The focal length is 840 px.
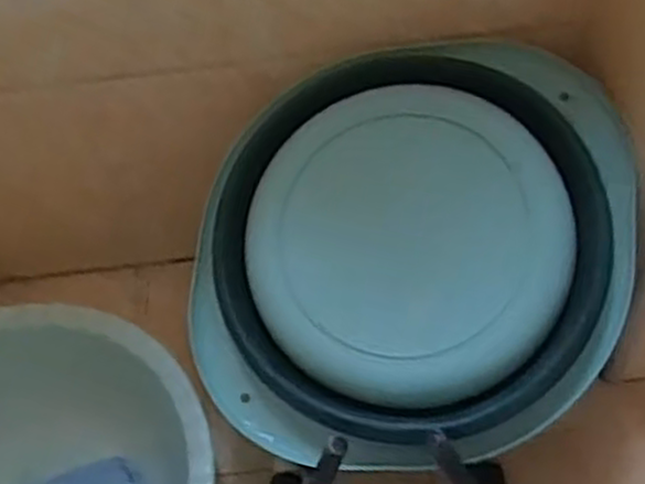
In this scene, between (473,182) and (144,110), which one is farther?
(144,110)

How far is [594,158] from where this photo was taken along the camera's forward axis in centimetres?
72.9

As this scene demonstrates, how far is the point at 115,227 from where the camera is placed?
0.96 meters

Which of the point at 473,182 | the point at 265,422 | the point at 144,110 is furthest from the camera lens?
the point at 144,110

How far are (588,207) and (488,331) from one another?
0.14 meters

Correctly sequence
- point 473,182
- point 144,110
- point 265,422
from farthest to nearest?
point 144,110 → point 265,422 → point 473,182

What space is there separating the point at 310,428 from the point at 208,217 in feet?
0.67

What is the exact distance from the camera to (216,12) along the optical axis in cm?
75.1

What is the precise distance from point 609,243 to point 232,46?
0.38 meters

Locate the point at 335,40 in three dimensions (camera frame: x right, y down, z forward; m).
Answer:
(0.013, -0.194, 0.799)

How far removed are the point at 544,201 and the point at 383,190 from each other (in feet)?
0.43

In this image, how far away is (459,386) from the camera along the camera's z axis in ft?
2.20

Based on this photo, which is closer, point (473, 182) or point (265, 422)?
point (473, 182)

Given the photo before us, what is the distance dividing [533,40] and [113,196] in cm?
47.2

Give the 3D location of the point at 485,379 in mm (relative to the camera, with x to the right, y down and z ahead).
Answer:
(131, 111, 674)

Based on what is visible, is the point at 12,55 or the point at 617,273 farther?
the point at 12,55

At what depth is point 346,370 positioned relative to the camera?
690 millimetres

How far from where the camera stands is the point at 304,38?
792mm

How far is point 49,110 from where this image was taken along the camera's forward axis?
2.720 feet

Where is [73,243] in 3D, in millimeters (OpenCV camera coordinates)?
(-287, 1, 966)

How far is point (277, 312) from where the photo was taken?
28.25 inches

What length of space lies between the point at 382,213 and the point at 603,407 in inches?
13.38

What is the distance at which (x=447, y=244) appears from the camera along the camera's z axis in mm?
669
